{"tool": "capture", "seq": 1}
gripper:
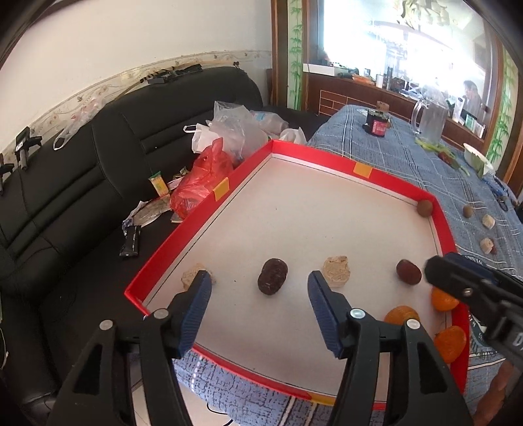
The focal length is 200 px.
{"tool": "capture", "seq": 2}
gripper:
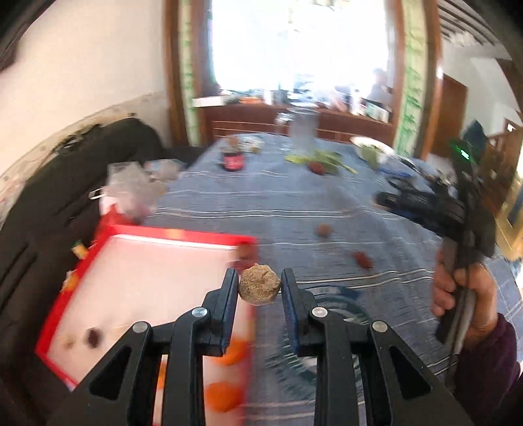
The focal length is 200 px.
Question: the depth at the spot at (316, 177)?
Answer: About 0.462 m.

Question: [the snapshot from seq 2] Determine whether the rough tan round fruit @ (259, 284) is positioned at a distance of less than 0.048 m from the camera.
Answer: No.

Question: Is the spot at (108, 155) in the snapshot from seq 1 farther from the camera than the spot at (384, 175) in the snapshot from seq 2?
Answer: Yes.

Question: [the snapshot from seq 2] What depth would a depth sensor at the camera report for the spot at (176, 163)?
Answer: About 1.002 m.

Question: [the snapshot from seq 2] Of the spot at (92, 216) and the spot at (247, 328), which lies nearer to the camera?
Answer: The spot at (247, 328).

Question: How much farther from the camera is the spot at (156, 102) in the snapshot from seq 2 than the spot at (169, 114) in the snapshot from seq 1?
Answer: 0.513 m.

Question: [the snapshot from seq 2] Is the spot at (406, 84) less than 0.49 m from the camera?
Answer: No.

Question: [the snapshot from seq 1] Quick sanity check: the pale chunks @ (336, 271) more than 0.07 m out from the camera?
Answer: Yes.

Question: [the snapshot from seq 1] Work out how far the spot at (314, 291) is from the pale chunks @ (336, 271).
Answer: About 0.049 m.

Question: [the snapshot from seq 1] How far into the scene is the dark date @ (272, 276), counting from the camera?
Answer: About 0.133 m.

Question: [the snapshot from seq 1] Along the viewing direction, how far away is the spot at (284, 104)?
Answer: About 1.398 m.

